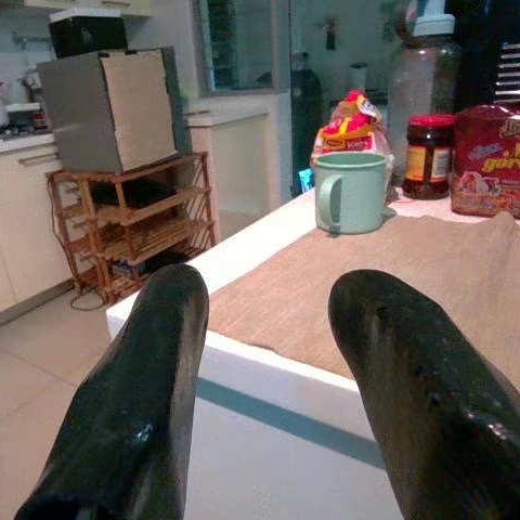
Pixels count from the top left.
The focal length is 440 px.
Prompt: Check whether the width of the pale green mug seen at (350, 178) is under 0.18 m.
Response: Yes.

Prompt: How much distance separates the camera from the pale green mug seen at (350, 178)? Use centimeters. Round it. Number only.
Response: 46

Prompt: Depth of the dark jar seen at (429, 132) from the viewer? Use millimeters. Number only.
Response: 545

